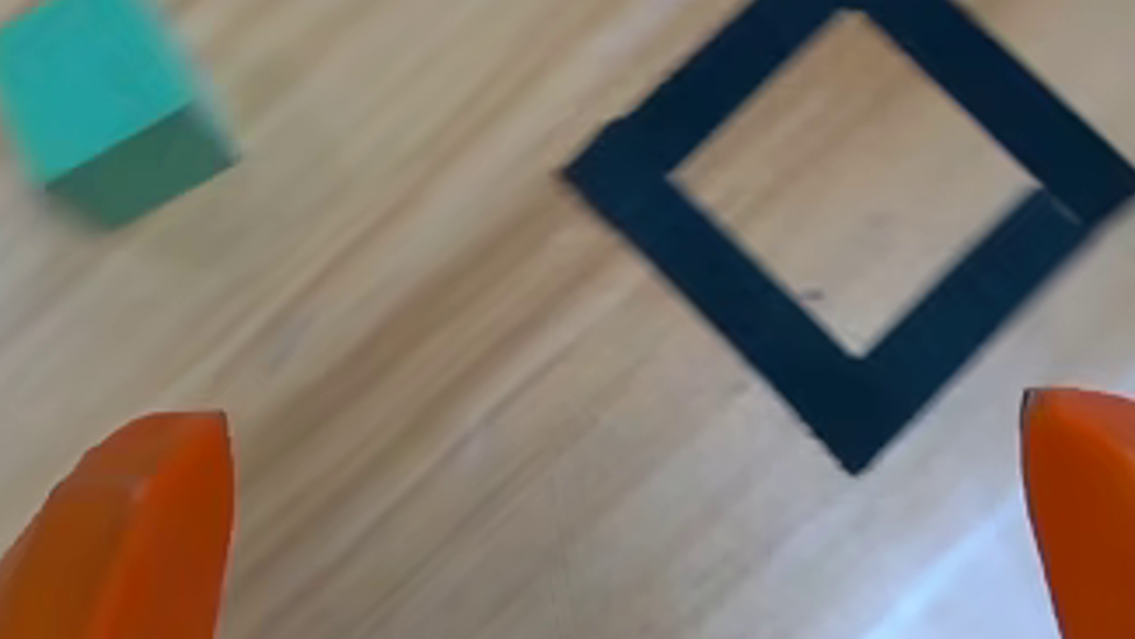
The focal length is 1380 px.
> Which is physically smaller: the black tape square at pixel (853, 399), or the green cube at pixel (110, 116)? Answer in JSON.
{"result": "green cube"}
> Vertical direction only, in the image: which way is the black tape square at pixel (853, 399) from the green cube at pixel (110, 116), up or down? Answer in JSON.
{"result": "down"}
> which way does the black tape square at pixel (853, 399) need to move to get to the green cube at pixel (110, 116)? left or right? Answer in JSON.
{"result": "left"}
